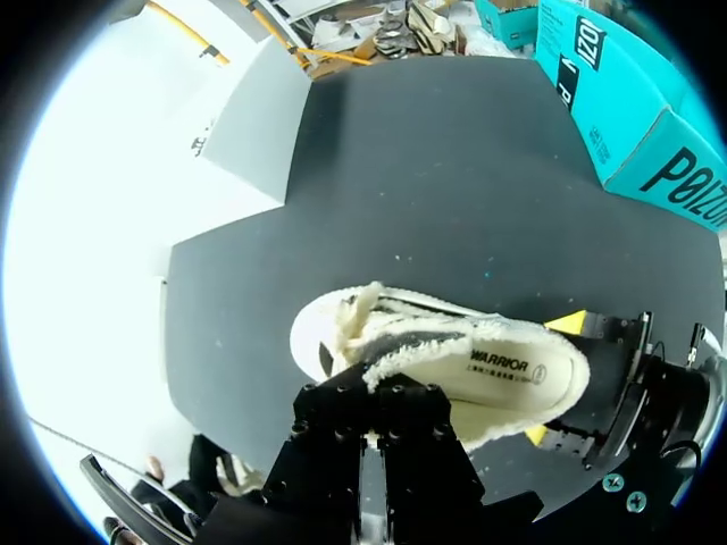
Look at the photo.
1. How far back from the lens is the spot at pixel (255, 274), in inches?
11.7 inches
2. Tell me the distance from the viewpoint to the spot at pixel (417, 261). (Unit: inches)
8.9 inches
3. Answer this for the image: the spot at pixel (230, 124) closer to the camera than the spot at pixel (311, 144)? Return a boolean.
true
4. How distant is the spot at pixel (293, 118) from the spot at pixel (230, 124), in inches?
5.6 inches
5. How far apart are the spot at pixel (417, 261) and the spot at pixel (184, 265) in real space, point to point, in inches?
17.6 inches
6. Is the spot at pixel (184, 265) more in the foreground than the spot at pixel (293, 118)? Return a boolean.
false
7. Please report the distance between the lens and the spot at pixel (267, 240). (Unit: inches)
11.7 inches
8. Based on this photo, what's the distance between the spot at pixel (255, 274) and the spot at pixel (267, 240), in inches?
1.9 inches
